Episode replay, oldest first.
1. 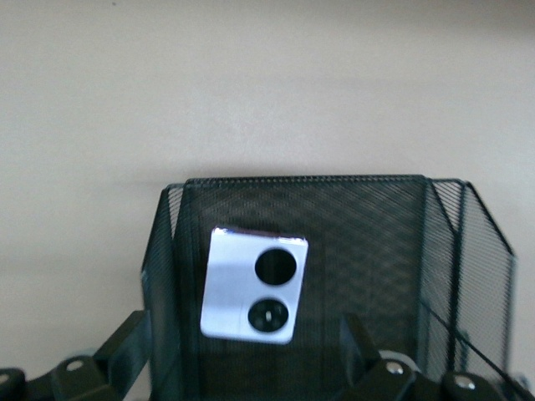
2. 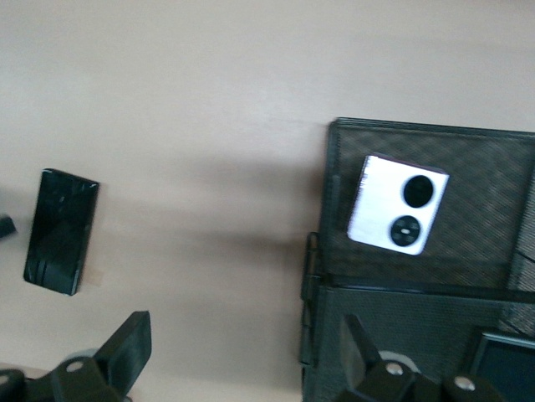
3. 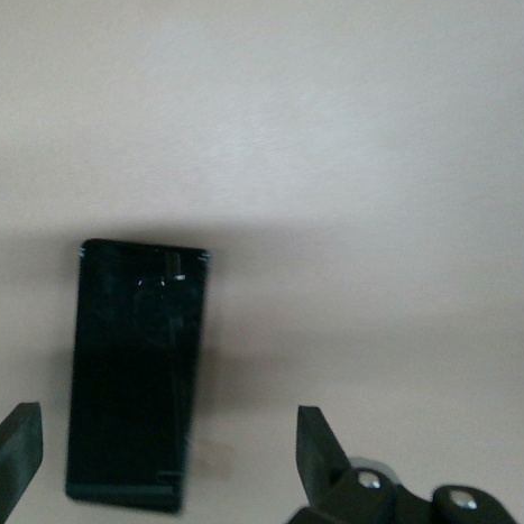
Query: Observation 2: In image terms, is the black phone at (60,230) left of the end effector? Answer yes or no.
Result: yes
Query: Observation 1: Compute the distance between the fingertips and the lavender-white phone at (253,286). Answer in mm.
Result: 83 millimeters
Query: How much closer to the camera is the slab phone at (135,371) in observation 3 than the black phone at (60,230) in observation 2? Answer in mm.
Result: 172 millimeters
